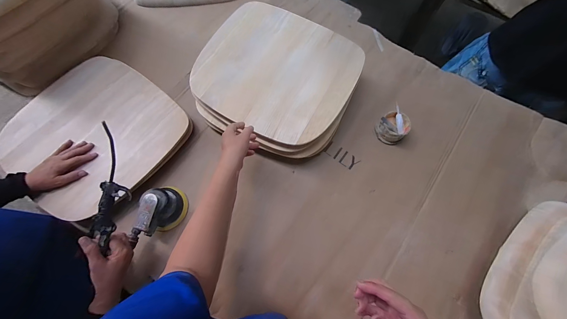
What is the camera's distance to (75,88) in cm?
78.6

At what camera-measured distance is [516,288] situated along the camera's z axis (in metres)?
0.521

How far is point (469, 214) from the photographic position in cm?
68.8

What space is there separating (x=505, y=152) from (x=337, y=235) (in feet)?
1.956

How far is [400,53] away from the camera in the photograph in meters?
0.900

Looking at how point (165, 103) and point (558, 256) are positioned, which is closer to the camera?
point (558, 256)

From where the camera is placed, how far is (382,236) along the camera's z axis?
0.677 m

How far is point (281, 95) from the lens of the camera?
691 mm

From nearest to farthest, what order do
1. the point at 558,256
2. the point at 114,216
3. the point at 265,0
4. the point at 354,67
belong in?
the point at 558,256
the point at 114,216
the point at 354,67
the point at 265,0

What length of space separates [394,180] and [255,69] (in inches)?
20.20

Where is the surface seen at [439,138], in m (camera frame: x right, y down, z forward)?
(0.485, -0.066, 0.779)

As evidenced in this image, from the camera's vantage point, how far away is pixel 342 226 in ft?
2.238

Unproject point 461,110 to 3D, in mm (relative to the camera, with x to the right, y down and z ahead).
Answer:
(572, -158, 807)

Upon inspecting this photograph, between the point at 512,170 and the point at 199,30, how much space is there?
115.2 cm

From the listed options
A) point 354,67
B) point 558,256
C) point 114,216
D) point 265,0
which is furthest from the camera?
point 265,0

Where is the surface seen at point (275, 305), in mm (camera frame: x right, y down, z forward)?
(-20, 365, 628)

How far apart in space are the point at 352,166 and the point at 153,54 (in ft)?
2.755

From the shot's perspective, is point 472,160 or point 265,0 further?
point 265,0

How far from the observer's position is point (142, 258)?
644mm

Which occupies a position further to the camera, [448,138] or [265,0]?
[265,0]

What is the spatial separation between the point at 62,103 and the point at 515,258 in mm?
1266

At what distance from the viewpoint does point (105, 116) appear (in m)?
0.745

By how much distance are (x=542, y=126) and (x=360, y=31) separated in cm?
66.1
